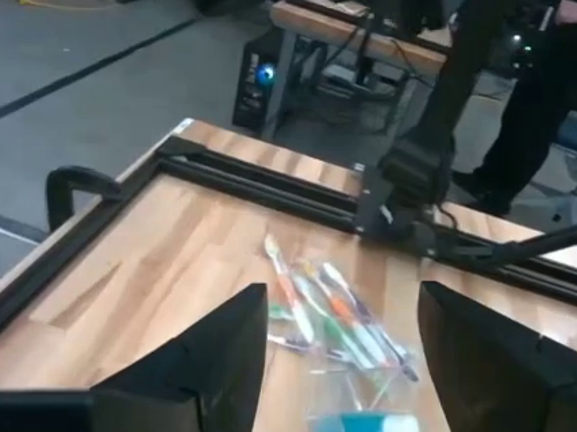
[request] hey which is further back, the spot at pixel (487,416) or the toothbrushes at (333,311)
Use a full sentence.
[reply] Of the spot at pixel (487,416) and the toothbrushes at (333,311), the camera is farther from the toothbrushes at (333,311).
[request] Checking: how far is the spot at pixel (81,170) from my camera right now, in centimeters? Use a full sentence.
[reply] In camera coordinates, the spot at pixel (81,170) has a depth of 55.1 cm.
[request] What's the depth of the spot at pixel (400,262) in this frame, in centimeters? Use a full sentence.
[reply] Looking through the camera, the spot at pixel (400,262) is about 61.5 cm away.
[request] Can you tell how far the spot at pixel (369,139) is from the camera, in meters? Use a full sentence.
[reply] The distance from the camera to the spot at pixel (369,139) is 2.602 m.
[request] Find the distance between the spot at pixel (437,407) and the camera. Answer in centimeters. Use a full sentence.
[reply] From the viewpoint of this photo, the spot at pixel (437,407) is 44.0 cm away.
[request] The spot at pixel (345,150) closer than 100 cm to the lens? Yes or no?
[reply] no
